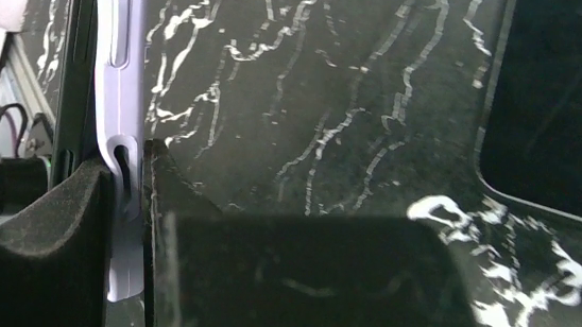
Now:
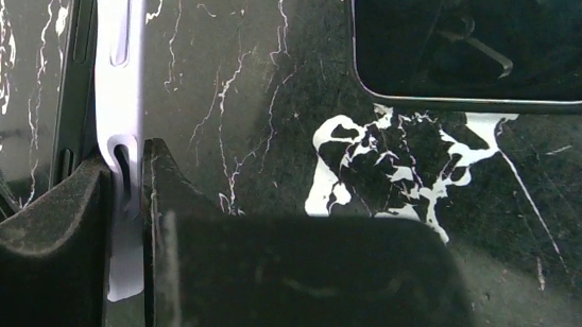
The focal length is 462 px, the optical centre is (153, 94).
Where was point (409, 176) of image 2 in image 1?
[507, 277]
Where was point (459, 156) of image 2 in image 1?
[569, 274]
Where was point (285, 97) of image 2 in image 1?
[389, 162]
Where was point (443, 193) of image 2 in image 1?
[542, 305]
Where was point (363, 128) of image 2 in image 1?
[467, 216]
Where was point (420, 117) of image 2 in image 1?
[534, 223]
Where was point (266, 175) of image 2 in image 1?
hidden
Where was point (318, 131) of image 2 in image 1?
[415, 204]
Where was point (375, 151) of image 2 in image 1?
[475, 242]
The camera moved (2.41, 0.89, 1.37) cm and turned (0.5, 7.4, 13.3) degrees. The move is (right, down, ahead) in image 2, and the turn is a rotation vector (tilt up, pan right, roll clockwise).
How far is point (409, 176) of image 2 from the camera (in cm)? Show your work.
Match in image 1: (507, 277)
Lens distortion: small
Without the rotation = (507, 277) rotated by (-0.5, -7.4, -13.3) degrees = (451, 193)
Disparity in x = 451 - 409 = 42 px
Pixels from centre = 451 - 153 = 298 px
Depth = (focal length * move right - pixels from centre * move ahead) / disparity = (462 * 2.41 - 298 * 1.37) / 42 = (1113.42 - 408.26) / 42 = 705.16 / 42 = 16.8 cm
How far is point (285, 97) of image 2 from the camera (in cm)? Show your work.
Match in image 1: (389, 162)
Lens distortion: small
Without the rotation = (389, 162) rotated by (-0.5, -7.4, -13.3) degrees = (328, 116)
Disparity in x = 328 - 285 = 43 px
Pixels from centre = 328 - 153 = 175 px
Depth = (focal length * move right - pixels from centre * move ahead) / disparity = (462 * 2.41 - 175 * 1.37) / 43 = (1113.42 - 239.75) / 43 = 873.67 / 43 = 20.3 cm
